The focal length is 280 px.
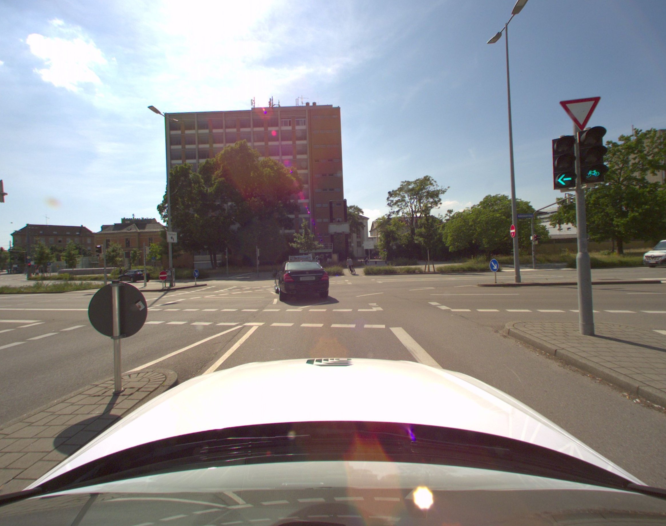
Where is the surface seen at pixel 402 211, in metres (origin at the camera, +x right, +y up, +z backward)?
(14.71, 10.81, -59.37)

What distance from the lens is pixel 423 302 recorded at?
8.71 meters

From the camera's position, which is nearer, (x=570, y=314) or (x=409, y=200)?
(x=570, y=314)

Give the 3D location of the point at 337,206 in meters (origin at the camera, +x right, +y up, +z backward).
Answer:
(1.01, 13.71, -67.22)

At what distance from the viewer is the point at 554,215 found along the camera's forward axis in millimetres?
40954

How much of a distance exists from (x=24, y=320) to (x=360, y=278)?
18215mm

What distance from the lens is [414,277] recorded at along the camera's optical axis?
22066mm

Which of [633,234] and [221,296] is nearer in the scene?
[221,296]

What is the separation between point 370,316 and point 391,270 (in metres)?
21.0

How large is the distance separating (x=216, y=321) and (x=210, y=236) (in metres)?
32.6

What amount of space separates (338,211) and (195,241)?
3798 cm

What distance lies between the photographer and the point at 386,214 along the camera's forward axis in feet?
196

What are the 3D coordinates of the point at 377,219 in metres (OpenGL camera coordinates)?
(10.47, 10.23, -66.05)

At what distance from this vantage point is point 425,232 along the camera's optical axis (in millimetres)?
26952

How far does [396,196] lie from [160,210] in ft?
144

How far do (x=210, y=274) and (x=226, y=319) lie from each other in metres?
35.1

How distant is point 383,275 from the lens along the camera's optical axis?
26.4 meters

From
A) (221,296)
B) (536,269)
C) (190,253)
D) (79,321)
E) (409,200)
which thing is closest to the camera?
(79,321)

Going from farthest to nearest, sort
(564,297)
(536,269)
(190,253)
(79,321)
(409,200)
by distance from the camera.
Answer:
(409,200) > (190,253) > (536,269) > (564,297) > (79,321)

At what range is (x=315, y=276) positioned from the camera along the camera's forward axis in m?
9.46

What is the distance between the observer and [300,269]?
9.53m

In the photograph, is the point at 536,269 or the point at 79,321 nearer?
the point at 79,321

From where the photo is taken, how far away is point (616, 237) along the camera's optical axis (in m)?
38.4
